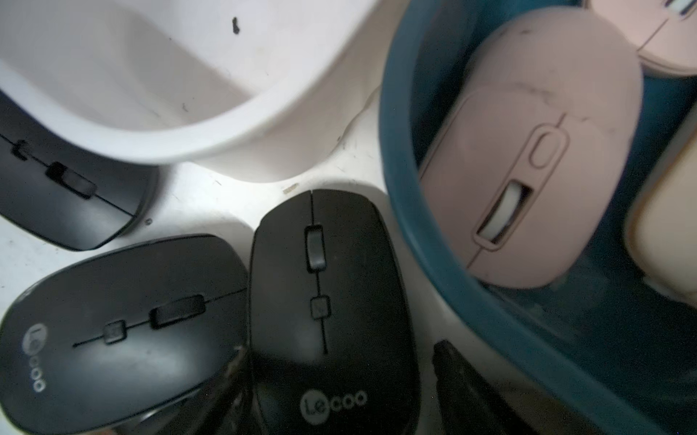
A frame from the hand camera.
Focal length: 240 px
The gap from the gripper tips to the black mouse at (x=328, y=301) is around 3 cm.
